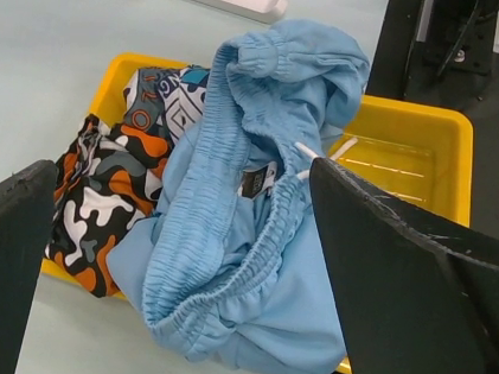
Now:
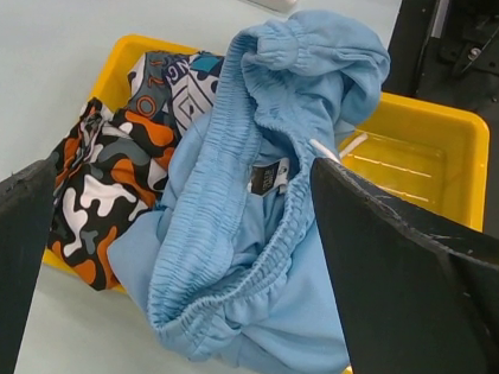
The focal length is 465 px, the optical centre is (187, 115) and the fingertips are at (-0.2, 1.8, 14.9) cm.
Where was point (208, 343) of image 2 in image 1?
[203, 341]
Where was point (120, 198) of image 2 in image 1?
[118, 208]
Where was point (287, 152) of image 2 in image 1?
[274, 156]
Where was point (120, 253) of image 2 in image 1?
[118, 259]
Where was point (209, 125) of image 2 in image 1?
[199, 133]
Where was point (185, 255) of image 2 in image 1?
[177, 256]
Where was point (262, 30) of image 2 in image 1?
[242, 40]
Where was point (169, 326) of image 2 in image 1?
[162, 323]
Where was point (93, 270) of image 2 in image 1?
[93, 277]
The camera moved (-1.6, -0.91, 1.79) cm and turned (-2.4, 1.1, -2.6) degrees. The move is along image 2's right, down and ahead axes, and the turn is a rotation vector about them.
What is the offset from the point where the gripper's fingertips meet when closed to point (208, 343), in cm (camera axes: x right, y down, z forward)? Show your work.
Match in image 1: (203, 341)
Lens distortion: small
Without the rotation = (203, 341) rotated by (2.4, -1.1, 2.6) degrees = (184, 318)
Disparity in y = 318 − 343 = -25 px
Pixels from centre = 318 − 115 = 203 px
Depth = (focal length × move down − pixels from centre × move ahead) / disparity = (465 × (-0.91) − 203 × 1.79) / (-25) = (-423.15 − 363.37) / (-25) = -786.52 / (-25) = 31.5 cm
Right of the camera = (x − centre x) × depth / focal length = (208 − 187) × 31.5 / 465 = 1.4 cm
Down from the camera = (y − centre y) × depth / focal length = (343 − 115) × 31.5 / 465 = 15.4 cm
From the fingertips = (right, down, depth) − fingertips = (1.4, 15.4, 31.5) − (-0.2, 1.8, 14.9) = (1.6, 13.6, 16.6) cm
Is that point where the fingertips would close? no
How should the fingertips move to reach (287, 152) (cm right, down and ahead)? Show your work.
Match in image 1: (274, 156)
Lens distortion: small
Without the rotation = (274, 156) rotated by (2.4, -1.1, 2.6) degrees = (263, 140)
Disparity in x = 263 − 287 = -24 px
Pixels from centre = 263 − 187 = 76 px
Depth = (focal length × move right − pixels from centre × move ahead) / disparity = (465 × (-1.6) − 76 × 1.79) / (-24) = (-744 − 136.04) / (-24) = -880.04 / (-24) = 36.7 cm
Right of the camera = (x − centre x) × depth / focal length = (287 − 187) × 36.7 / 465 = 7.9 cm
Down from the camera = (y − centre y) × depth / focal length = (152 − 115) × 36.7 / 465 = 2.9 cm
From the fingertips = (right, down, depth) − fingertips = (7.9, 2.9, 36.7) − (-0.2, 1.8, 14.9) = (8.1, 1.1, 21.8) cm
Is that point where the fingertips would close? no
